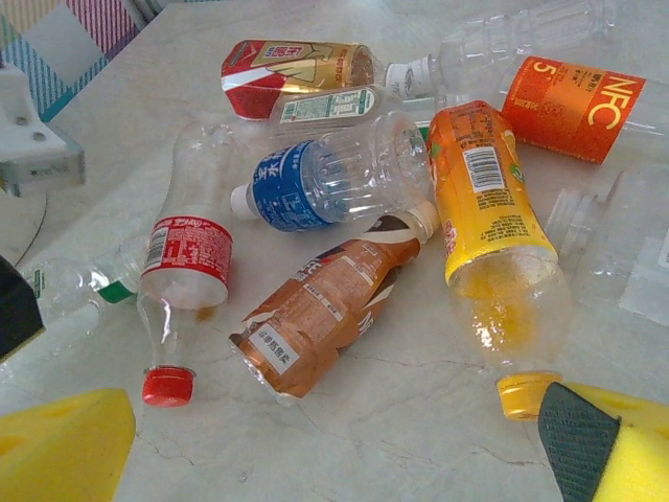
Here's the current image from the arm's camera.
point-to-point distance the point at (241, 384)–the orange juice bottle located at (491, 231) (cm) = 19.1
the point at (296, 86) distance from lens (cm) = 36.9
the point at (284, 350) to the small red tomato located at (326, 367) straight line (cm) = not in the image
